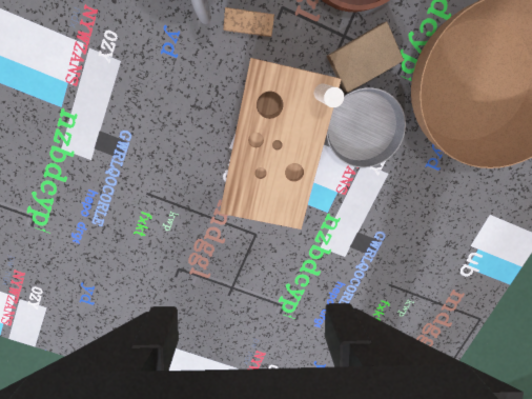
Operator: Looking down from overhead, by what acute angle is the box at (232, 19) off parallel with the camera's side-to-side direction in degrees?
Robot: about 7 degrees
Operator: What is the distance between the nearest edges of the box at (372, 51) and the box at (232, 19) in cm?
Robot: about 6.5 cm
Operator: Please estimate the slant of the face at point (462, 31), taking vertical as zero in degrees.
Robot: about 90 degrees
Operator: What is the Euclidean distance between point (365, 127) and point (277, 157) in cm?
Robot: about 12.7 cm
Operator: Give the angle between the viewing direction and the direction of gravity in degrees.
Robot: about 18 degrees
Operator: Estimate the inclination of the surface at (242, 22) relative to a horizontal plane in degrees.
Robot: about 0 degrees
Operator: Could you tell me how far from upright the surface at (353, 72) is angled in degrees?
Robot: about 90 degrees
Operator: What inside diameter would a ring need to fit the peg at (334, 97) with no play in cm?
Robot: about 1.7 cm
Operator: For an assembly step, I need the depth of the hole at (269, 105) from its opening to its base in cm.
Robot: about 3.1 cm
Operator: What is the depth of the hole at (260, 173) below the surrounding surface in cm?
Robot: about 0.7 cm
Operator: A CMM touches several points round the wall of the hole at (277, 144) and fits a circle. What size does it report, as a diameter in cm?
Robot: about 1.1 cm
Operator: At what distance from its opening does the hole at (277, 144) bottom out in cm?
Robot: about 0.8 cm
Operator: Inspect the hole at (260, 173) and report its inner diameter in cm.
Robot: about 1.2 cm
